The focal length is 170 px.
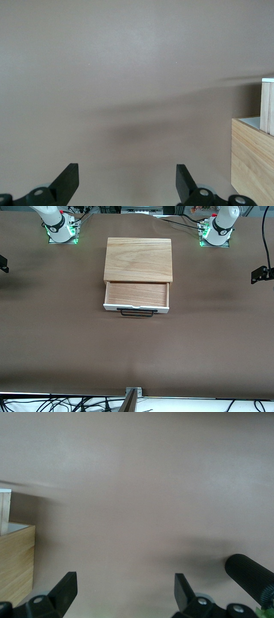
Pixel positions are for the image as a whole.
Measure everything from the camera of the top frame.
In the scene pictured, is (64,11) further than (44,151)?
No

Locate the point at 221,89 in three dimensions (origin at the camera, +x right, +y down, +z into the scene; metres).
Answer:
(0.269, -0.051, 0.536)

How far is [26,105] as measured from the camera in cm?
54.6

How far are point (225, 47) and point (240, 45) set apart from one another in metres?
0.046

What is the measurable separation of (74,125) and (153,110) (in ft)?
0.888

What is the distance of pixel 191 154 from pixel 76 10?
59.2 centimetres

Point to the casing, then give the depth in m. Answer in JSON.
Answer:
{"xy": [252, 163], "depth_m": 0.472}

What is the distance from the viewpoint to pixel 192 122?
0.561 m

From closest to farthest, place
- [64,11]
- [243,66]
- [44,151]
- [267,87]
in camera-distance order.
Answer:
[267,87] → [64,11] → [243,66] → [44,151]

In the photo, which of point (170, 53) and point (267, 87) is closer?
point (267, 87)

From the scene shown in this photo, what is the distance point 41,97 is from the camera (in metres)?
0.541

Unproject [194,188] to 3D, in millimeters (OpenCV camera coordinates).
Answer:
(38, 57, 113)

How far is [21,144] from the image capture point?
22.66 inches

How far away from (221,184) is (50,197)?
26.64 inches

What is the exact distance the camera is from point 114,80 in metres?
0.528

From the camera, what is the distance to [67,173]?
0.428 feet

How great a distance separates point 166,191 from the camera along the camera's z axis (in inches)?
24.38

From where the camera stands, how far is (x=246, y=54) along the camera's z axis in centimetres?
51.1
